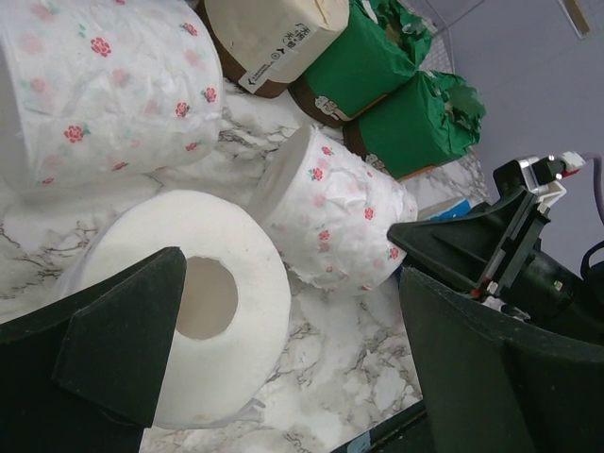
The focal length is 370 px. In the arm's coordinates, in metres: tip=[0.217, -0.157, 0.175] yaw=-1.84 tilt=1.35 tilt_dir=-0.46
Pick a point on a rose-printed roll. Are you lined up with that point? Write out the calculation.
Rose-printed roll: pixel (111, 82)
Going straight down, the gripper lands at: (226, 298)
Gap right in the image ≈ -0.071 m
Gap up in the image ≈ 0.105 m
Image right, in the arm's axes = (cos(yaw), sin(yaw)) = (cos(-1.84), sin(-1.84)) = (-0.266, -0.964)
Image up, in the arm's axes = (-sin(yaw), cos(yaw)) = (0.964, -0.266)
Move = gap right × image right + gap up × image up = -0.071 × (-0.266, -0.964) + 0.105 × (0.964, -0.266) = (0.120, 0.041) m
New position = tip + move = (0.217, -0.157) + (0.120, 0.041) = (0.337, -0.116) m
Length of the move = √(0.120² + 0.041²) = 0.127 m
Lined up (within 0.02 m)? 0.127 ≥ 0.02, so no
